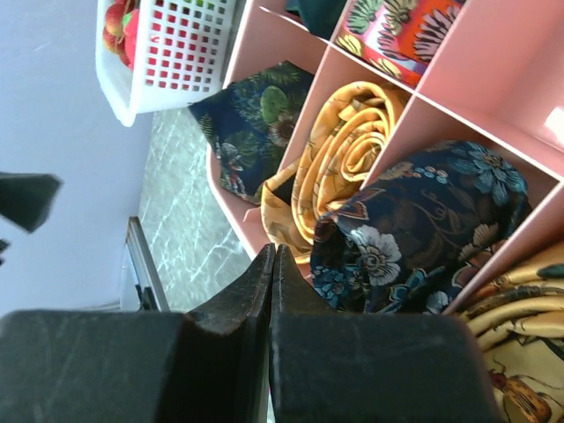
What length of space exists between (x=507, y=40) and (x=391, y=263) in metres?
0.106

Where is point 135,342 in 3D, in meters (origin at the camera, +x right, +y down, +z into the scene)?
(-0.014, 0.012, 0.032)

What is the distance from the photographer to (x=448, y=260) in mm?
119

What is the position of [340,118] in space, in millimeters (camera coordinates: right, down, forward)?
(29, -50, 191)

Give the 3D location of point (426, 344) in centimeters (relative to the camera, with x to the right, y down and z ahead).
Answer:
(1.3, 1.2, 3.2)

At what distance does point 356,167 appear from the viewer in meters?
0.200

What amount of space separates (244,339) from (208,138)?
0.530 ft

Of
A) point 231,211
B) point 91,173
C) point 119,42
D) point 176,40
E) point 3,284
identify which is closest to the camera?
point 231,211

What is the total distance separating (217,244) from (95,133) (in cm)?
39.0

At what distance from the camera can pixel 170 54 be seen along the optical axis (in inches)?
13.59

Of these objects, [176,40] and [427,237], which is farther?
[176,40]

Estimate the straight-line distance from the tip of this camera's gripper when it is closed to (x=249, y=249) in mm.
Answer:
57

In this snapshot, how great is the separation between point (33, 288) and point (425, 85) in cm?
94.5

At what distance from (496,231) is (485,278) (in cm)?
2.0

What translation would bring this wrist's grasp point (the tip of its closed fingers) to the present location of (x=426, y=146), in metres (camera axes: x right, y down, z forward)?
(0.066, -0.046, 0.003)

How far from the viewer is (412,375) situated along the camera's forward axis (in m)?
0.030

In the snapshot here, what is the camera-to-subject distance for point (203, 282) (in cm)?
47.7

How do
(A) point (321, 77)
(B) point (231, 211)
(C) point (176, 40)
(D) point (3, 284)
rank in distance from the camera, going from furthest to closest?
(D) point (3, 284)
(C) point (176, 40)
(B) point (231, 211)
(A) point (321, 77)

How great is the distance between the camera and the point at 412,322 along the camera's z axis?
0.109ft

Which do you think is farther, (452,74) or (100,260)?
(100,260)

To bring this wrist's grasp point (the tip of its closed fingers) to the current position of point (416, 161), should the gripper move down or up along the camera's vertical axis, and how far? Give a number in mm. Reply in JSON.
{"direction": "up", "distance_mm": 37}

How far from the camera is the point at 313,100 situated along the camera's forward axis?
0.607ft

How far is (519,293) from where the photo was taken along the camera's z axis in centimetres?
10.2

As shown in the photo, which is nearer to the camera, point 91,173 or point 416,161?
point 416,161

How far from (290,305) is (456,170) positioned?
0.271ft

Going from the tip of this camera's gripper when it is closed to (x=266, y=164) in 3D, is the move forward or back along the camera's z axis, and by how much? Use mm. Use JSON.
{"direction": "forward", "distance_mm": 55}

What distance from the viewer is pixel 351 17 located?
0.153 m
